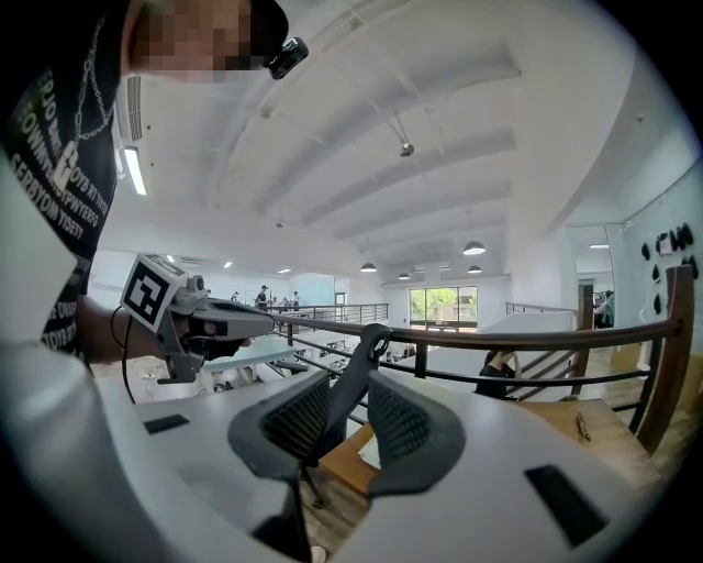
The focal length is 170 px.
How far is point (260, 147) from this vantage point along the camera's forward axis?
1995 mm

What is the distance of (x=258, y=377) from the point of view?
1971mm

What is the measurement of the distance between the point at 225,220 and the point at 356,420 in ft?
16.04

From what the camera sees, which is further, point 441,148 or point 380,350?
point 441,148

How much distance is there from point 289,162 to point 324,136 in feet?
2.72

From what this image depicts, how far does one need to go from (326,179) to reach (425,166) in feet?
6.56

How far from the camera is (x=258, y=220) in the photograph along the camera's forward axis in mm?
4120

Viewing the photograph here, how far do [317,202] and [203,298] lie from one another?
14.515ft

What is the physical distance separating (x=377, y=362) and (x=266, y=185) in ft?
12.67

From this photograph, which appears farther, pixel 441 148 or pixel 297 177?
pixel 297 177

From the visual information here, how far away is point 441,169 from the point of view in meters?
2.64

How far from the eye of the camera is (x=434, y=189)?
3.27 metres

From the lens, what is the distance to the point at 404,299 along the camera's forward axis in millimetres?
6307

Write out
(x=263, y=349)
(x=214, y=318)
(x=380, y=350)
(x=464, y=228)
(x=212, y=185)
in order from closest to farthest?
(x=214, y=318) < (x=380, y=350) < (x=263, y=349) < (x=212, y=185) < (x=464, y=228)

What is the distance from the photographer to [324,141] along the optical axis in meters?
2.08

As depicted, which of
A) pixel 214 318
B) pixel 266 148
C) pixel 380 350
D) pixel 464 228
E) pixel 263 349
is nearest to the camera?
pixel 214 318

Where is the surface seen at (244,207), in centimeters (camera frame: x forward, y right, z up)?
(356.0, -275.2, 199.9)

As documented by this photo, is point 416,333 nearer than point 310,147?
Yes

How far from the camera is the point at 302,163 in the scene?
8.289 ft

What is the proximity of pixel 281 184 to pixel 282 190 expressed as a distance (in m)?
0.14

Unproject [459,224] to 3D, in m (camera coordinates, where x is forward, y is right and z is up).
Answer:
(4.399, 3.273, 1.863)

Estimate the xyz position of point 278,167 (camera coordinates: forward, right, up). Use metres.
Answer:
(2.550, -1.374, 2.191)

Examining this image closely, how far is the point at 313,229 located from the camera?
5.18m
